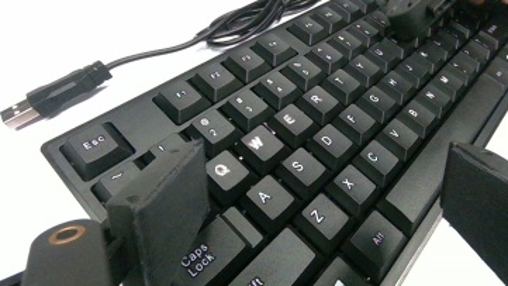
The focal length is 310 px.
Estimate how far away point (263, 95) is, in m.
0.145
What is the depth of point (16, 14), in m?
0.176
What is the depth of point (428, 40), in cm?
19.3
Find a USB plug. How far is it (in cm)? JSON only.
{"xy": [47, 99], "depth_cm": 13.5}
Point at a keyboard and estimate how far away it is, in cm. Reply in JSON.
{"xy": [328, 109], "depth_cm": 14.3}
